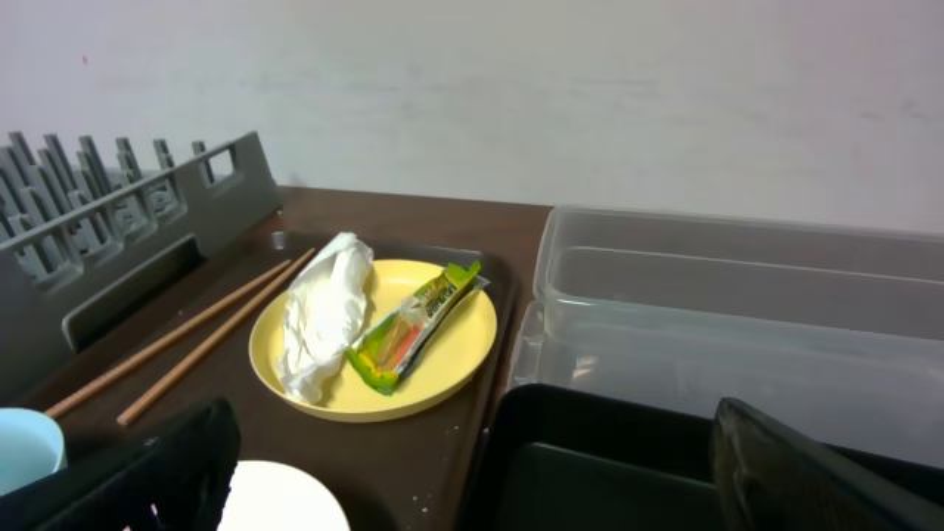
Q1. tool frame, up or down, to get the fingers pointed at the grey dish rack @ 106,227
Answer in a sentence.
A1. To aim directly at the grey dish rack @ 106,227, the end effector must shift, in its own frame, down.

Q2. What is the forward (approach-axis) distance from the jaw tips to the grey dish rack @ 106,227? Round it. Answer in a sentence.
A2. Along where the gripper points, the separation between its tips and the grey dish rack @ 106,227 is 30 cm.

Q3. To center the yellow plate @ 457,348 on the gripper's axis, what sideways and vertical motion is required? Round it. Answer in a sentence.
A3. To line the gripper up with the yellow plate @ 457,348 in its own frame, it should move 1 cm to the left and 14 cm down.

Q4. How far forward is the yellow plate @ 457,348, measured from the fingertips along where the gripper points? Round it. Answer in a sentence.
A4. Measured along the approach axis, the fingertips are short of the yellow plate @ 457,348 by 24 cm.

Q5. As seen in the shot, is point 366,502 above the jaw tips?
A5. No.

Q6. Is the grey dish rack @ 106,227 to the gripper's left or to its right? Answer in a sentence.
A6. Measured against the claw, the grey dish rack @ 106,227 lies left.

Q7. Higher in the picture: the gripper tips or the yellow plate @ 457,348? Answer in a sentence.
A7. In the picture, the yellow plate @ 457,348 appears higher than the gripper tips.

